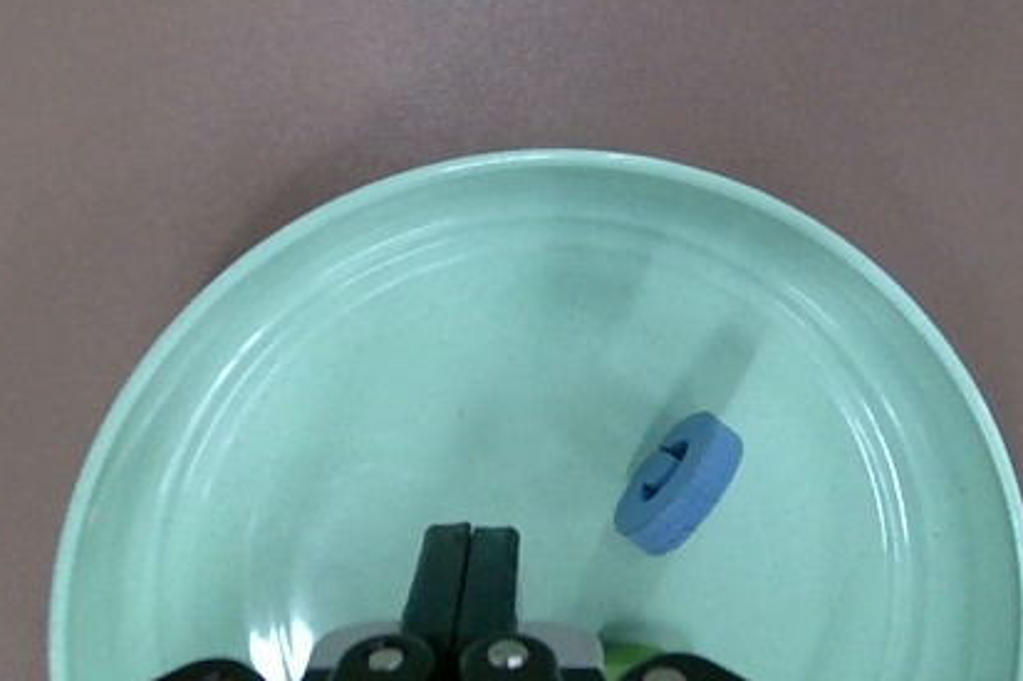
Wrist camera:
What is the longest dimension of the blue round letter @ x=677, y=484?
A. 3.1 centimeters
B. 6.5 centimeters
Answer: A.
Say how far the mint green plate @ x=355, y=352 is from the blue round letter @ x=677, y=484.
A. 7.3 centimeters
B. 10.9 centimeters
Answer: A.
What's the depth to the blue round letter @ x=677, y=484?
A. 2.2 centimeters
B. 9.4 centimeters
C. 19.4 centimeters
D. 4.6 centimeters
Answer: C.
